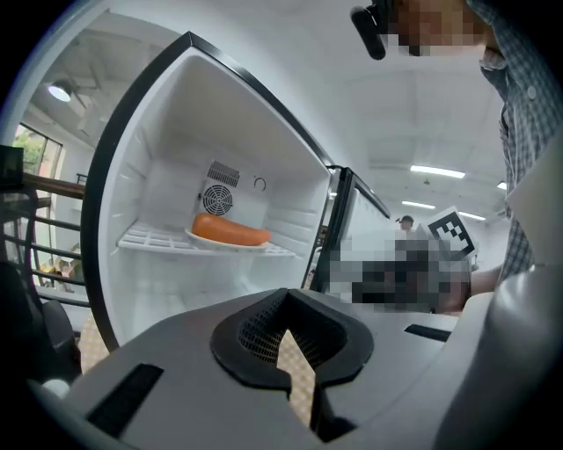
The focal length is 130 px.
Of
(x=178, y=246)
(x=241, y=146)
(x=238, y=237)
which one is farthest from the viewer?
(x=241, y=146)

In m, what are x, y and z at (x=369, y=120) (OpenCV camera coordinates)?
(1.787, -2.196, 2.115)

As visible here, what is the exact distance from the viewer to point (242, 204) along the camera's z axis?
0.395 metres

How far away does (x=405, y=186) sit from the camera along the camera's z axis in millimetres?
3719

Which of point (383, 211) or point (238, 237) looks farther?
point (383, 211)

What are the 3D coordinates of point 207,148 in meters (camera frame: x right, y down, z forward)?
(-0.198, -0.191, 0.282)

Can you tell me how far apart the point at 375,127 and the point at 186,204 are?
3621mm

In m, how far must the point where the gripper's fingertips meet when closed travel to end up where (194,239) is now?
0.172

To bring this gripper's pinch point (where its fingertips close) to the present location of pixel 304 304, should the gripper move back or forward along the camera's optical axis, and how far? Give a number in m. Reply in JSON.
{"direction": "back", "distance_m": 0.028}

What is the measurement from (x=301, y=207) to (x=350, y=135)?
2816 mm

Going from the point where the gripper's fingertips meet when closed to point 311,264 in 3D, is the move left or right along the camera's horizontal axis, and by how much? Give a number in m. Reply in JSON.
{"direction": "right", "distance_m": 0.063}

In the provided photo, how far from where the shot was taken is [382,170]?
3.522 metres

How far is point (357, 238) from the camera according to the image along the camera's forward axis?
374 millimetres

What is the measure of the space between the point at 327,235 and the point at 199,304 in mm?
361

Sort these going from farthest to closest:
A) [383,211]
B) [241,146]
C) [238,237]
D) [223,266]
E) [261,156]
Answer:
1. [383,211]
2. [223,266]
3. [261,156]
4. [241,146]
5. [238,237]

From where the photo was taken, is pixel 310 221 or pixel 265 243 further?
pixel 310 221

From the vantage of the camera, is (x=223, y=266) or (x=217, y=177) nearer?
(x=217, y=177)

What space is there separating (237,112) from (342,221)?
31.9cm

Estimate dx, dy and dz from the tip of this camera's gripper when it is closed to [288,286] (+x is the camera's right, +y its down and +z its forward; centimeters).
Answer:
(-0.1, 12.3, 24.7)

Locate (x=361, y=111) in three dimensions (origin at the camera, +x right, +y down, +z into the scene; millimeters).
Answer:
(1521, -2283, 1982)

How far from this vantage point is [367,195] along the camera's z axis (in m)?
0.387

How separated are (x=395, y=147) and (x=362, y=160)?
915mm

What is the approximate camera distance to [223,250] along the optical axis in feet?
0.671

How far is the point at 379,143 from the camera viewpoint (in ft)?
8.549

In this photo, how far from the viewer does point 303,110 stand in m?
1.253

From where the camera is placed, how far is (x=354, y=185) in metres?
0.328

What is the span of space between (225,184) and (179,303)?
0.325 metres
